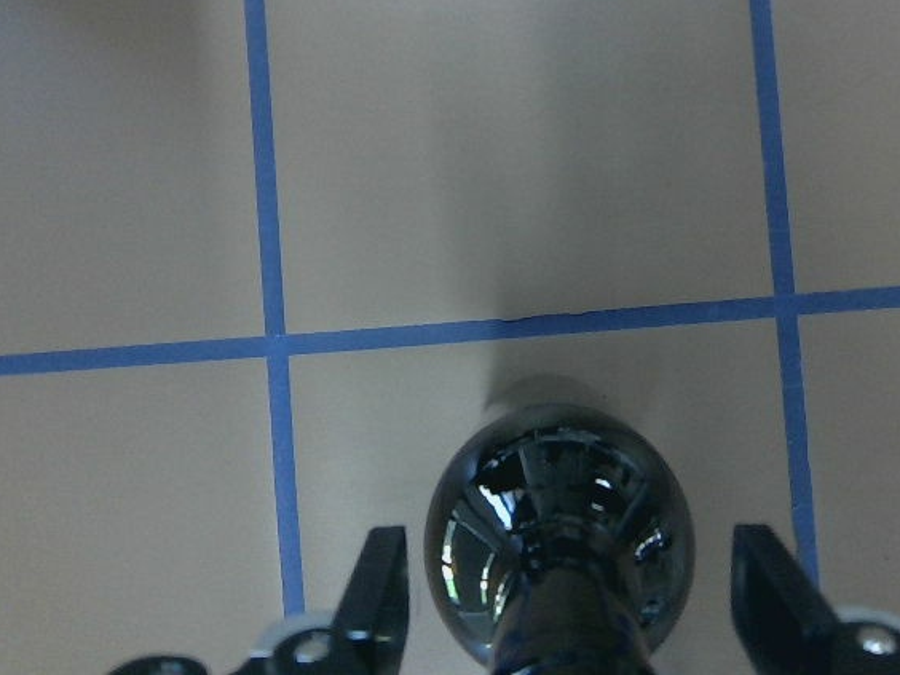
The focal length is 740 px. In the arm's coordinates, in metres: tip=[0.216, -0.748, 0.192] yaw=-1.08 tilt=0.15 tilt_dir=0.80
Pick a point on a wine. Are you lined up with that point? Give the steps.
Wine: at (559, 524)
Spot straight below the gripper: (564, 528)
Offset right in the image ≈ -0.001 m
Offset up in the image ≈ 0.000 m
Image right, in the arm's axes = (cos(yaw), sin(yaw)) = (cos(-1.08), sin(-1.08)) = (0.471, -0.882)
Image up, in the arm's axes = (-sin(yaw), cos(yaw)) = (0.882, 0.471)
Move = offset right × image right + offset up × image up = -0.001 × (0.471, -0.882) + 0.000 × (0.882, 0.471) = (0.000, 0.001) m
Goal = tip + move = (0.216, -0.748) + (0.000, 0.001) = (0.216, -0.747) m
Distance to move = √(0.000² + 0.001²) = 0.001 m
Lined up (within 0.02 m)? 0.001 < 0.02, so yes
